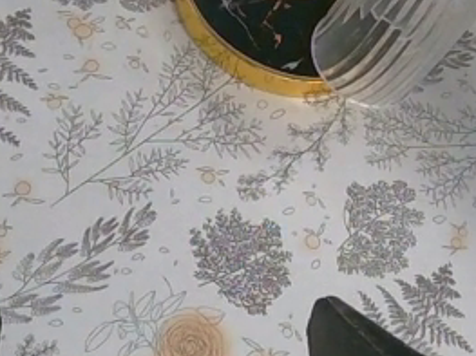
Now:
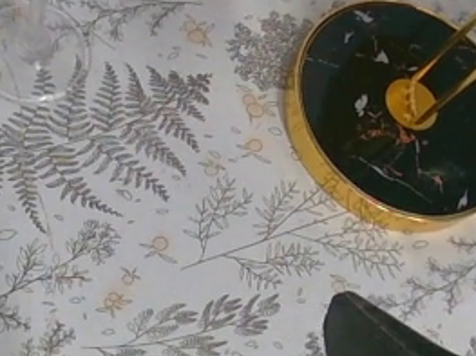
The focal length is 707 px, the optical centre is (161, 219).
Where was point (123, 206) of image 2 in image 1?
out of view
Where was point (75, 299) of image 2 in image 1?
out of view
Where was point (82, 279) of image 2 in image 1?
out of view
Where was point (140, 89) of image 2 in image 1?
out of view
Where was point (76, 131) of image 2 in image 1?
out of view
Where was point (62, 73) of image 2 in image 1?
out of view
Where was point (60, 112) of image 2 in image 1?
out of view
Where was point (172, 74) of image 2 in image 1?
out of view
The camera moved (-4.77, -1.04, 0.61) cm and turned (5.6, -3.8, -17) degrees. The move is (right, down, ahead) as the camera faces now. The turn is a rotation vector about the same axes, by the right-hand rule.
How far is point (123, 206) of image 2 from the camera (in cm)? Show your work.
Same point in image 1: out of view, so can't triangulate
Depth ≈ 39.2 cm
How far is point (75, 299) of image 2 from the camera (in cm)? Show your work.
Same point in image 1: out of view, so can't triangulate
Depth ≈ 36.9 cm
